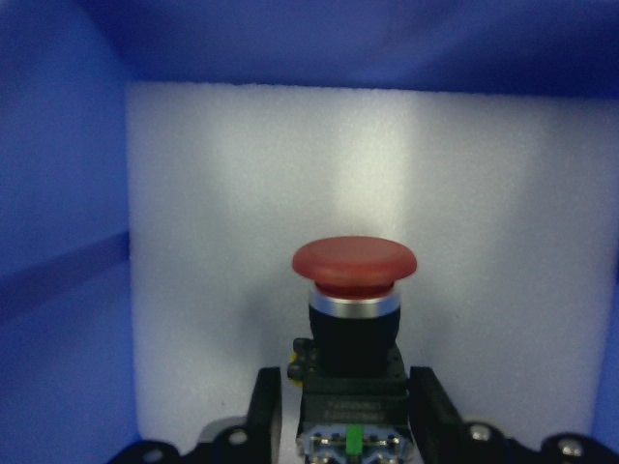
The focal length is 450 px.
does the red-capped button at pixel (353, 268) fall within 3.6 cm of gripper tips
no
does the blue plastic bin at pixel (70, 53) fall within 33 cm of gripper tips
yes
